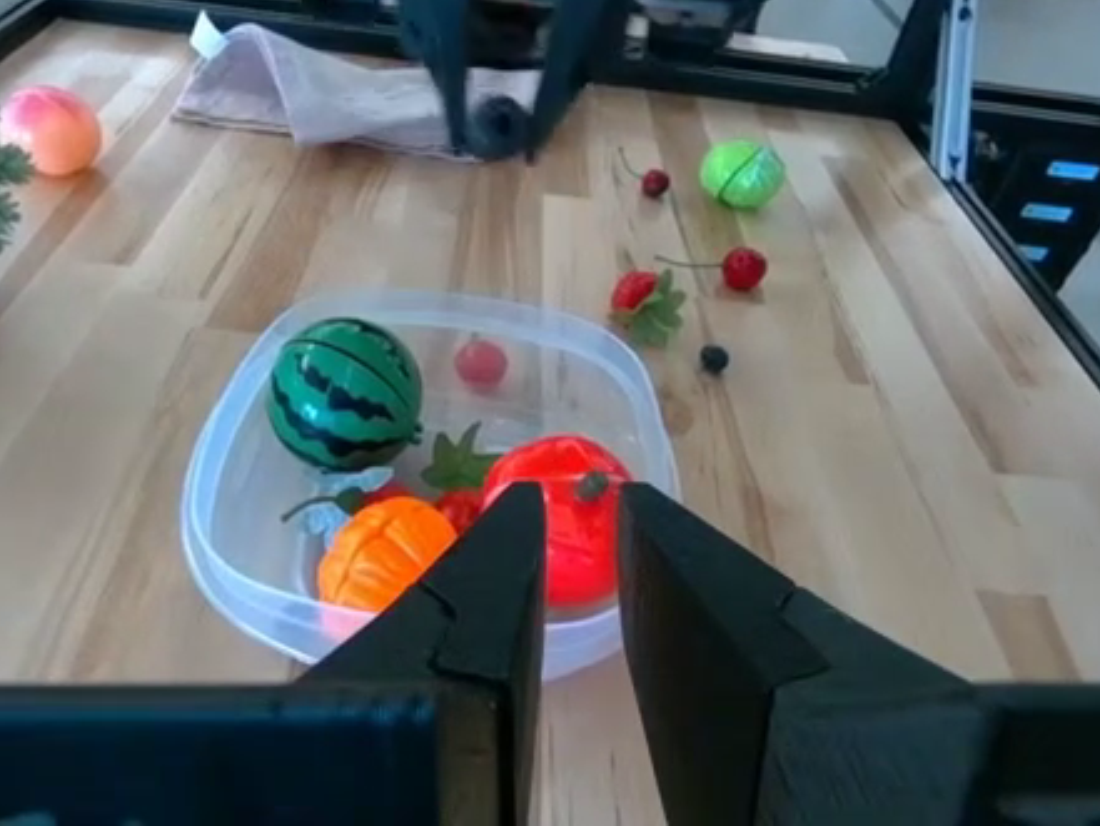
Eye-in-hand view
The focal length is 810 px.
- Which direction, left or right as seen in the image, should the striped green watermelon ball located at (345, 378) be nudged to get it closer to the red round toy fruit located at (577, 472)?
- Right
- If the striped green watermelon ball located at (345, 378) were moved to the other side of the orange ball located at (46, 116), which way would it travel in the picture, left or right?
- Left
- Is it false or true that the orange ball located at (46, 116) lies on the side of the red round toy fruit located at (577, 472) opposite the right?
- True
